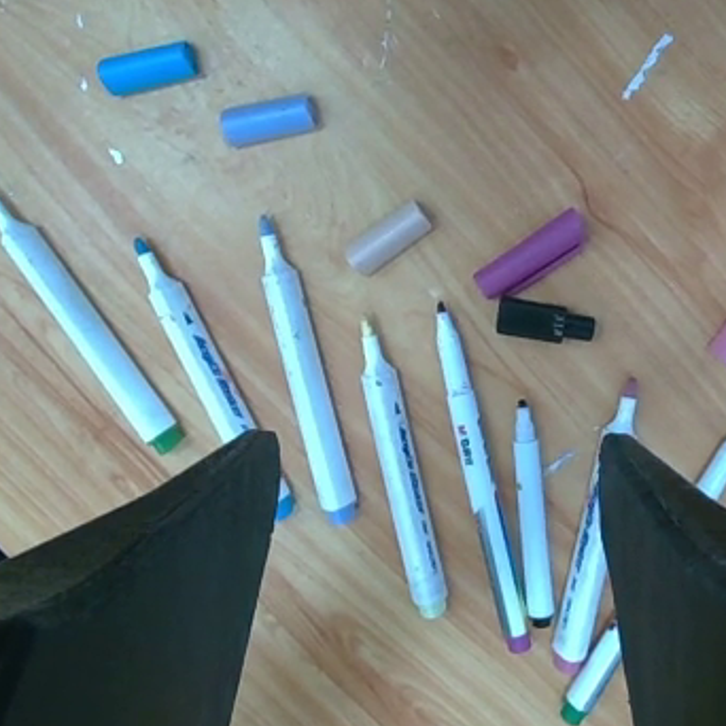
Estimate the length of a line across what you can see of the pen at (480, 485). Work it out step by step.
True span ≈ 13.2 cm
Endpoints: (439, 302), (518, 652)
Apparent span = √((518 − 439)² + (652 − 302)²) = 359 px
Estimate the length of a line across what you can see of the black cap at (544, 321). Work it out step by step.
True span ≈ 3.4 cm
Endpoints: (497, 313), (593, 331)
Apparent span = √((593 − 497)² + (331 − 313)²) = 98 px
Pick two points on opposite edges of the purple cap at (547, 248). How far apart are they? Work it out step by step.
True span ≈ 4.1 cm
Endpoints: (485, 292), (584, 223)
Apparent span = √((584 − 485)² + (292 − 223)²) = 121 px
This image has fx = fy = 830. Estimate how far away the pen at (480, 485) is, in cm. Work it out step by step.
Depth = focal length × true span ÷ apparent span = 830 × 13.2 ÷ 359 = 30.5 cm
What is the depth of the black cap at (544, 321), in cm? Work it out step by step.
Depth = focal length × true span ÷ apparent span = 830 × 3.4 ÷ 98 = 28.8 cm
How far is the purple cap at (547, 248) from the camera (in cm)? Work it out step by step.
Depth = focal length × true span ÷ apparent span = 830 × 4.1 ÷ 121 = 28.1 cm
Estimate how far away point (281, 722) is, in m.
0.319
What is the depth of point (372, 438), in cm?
30.2
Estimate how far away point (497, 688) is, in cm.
31.6
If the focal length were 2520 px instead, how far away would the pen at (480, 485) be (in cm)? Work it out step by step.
Depth = focal length × true span ÷ apparent span = 2520 × 13.2 ÷ 359 = 92.7 cm
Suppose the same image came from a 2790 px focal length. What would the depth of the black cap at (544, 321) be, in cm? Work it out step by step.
Depth = focal length × true span ÷ apparent span = 2790 × 3.4 ÷ 98 = 96.8 cm
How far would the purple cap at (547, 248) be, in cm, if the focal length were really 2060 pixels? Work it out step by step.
Depth = focal length × true span ÷ apparent span = 2060 × 4.1 ÷ 121 = 69.8 cm
